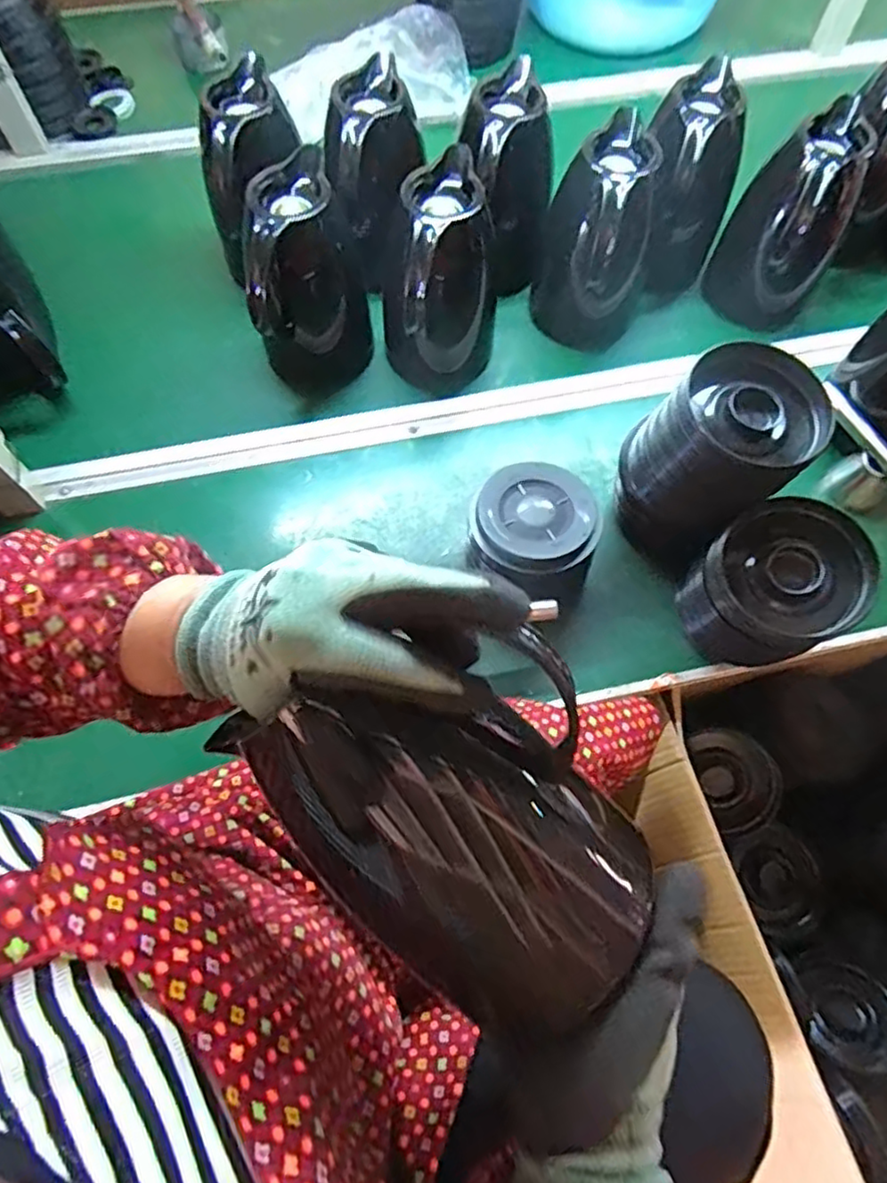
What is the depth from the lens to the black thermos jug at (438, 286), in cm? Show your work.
Opposite edges: (446, 150), (460, 392)
True span across the line of sight ~ 25.8 cm
Span in pixels = sqrt((460 - 446)**2 + (392 - 150)**2) = 242 px
Focal length ~ 670 px
Depth = focal length * true span / span in pixels = 670 * 25.8 / 242 = 71.4 cm
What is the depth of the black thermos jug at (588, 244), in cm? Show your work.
Opposite edges: (628, 107), (572, 349)
True span across the line of sight ~ 27.5 cm
Span in pixels = sqrt((628 - 572)**2 + (349 - 107)**2) = 248 px
Depth = focal length * true span / span in pixels = 670 * 27.5 / 248 = 74.3 cm
